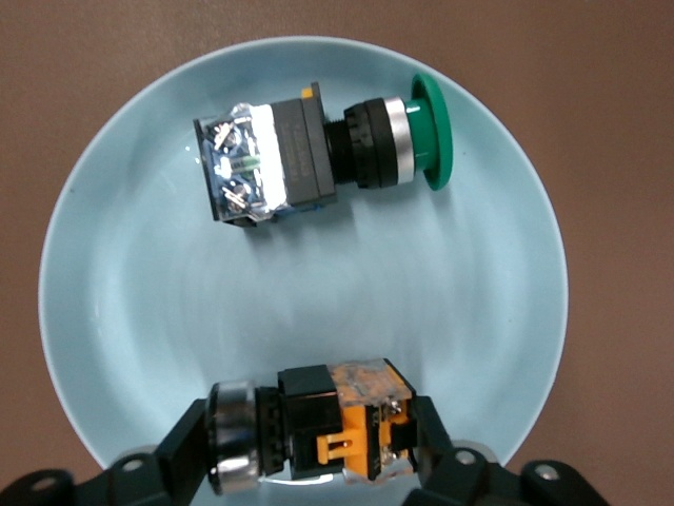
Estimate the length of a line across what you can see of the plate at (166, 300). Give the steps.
Real size: about 17.9 cm
Opposite edges: (44, 253), (562, 247)
Size in pixels = sqrt((562 - 44)^2 + (253 - 247)^2) = 518 px
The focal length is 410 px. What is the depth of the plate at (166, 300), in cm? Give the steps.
Distance from the camera = focal length * real size / size in pixels = 410 * 17.9 / 518 = 14.2 cm
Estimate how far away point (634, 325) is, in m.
0.167
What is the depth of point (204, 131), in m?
0.126
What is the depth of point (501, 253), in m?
0.157
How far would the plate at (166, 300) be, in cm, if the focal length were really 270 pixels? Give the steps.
Distance from the camera = focal length * real size / size in pixels = 270 * 17.9 / 518 = 9.3 cm
